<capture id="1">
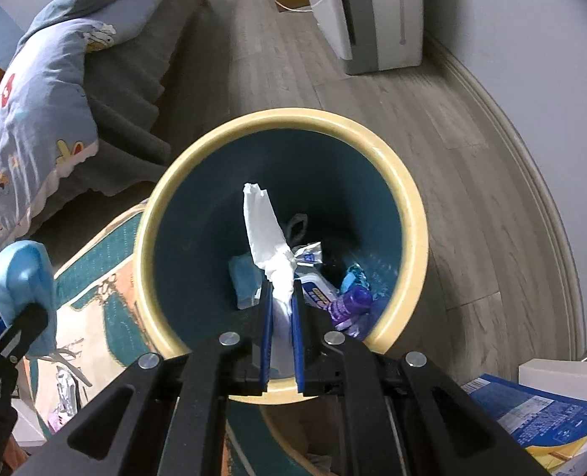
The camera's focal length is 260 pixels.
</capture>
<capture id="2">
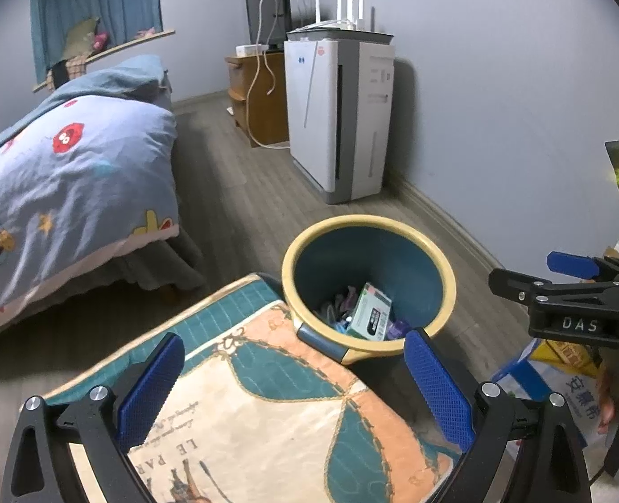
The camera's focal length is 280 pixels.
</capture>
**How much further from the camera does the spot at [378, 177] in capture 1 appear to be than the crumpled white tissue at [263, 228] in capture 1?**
Approximately 47 millimetres

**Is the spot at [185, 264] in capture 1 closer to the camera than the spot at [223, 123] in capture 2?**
Yes

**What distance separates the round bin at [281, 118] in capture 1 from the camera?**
Approximately 231 millimetres

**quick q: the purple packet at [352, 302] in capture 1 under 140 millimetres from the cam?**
No

